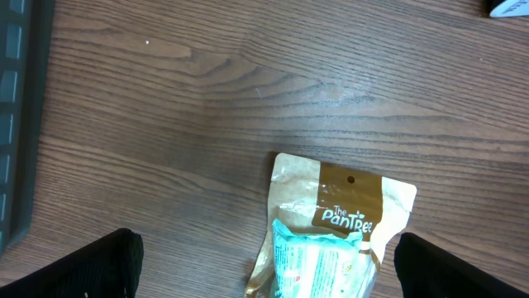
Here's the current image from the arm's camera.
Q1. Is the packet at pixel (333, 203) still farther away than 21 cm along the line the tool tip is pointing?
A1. No

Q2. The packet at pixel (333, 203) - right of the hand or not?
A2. Yes

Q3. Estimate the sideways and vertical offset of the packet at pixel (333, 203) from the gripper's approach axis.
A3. Right 6.2 cm, then down 7.9 cm

